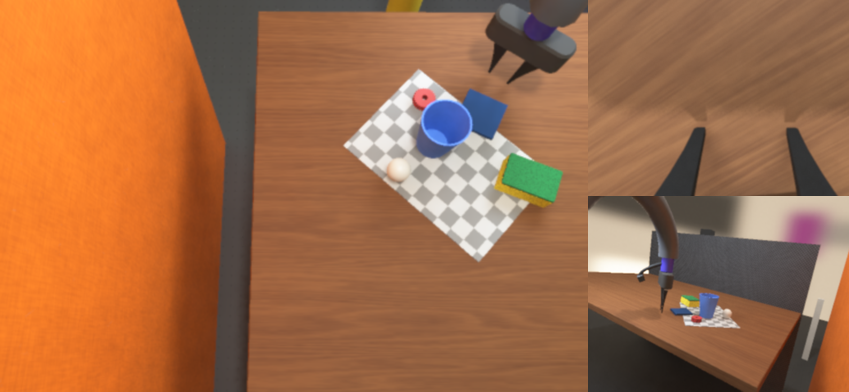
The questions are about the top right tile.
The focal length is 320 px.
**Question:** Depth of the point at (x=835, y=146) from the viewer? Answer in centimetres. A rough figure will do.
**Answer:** 16 cm

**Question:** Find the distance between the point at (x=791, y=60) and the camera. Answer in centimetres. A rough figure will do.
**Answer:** 14 cm

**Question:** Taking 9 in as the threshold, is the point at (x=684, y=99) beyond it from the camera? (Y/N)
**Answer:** N

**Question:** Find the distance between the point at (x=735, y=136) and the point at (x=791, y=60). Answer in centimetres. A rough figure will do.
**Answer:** 5 cm

